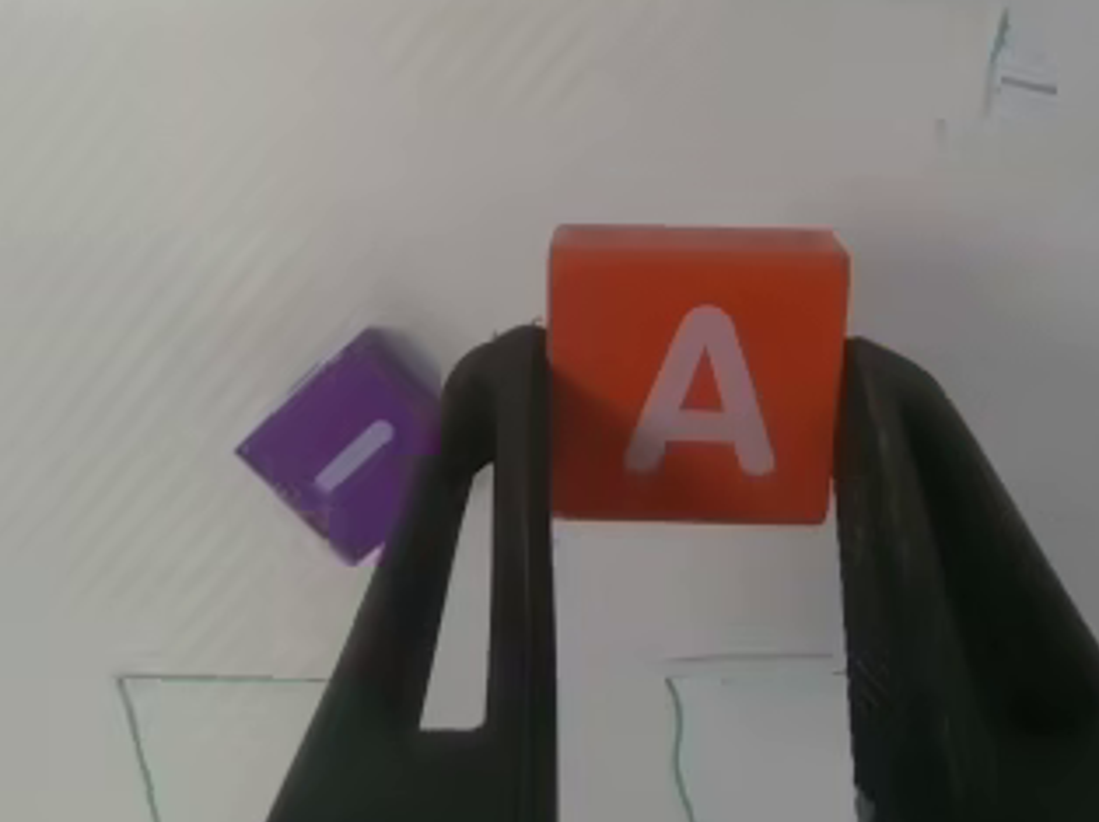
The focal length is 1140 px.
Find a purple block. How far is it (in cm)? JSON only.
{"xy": [334, 449], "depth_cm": 19.7}
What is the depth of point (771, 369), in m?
0.12
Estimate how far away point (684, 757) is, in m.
0.23
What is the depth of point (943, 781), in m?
0.08
